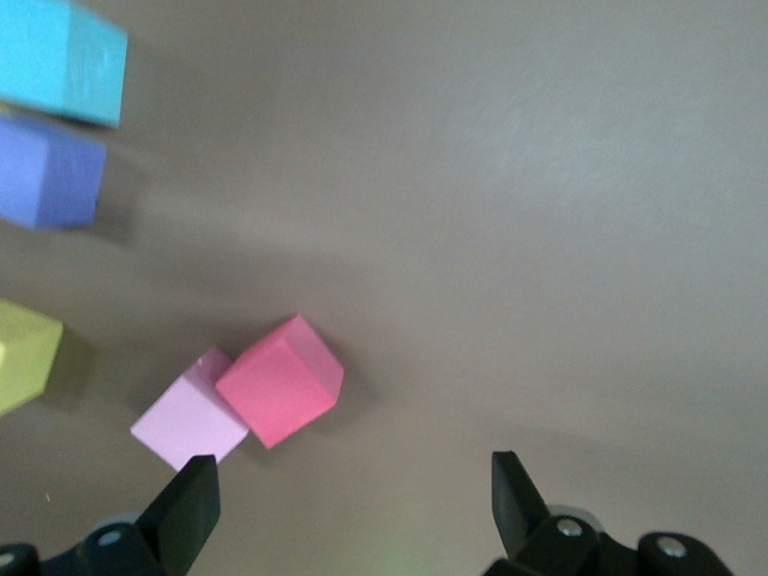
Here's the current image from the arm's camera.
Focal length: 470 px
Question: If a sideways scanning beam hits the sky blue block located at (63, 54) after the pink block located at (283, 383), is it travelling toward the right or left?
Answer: Left

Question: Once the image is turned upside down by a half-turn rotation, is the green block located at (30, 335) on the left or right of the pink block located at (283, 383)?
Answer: Right

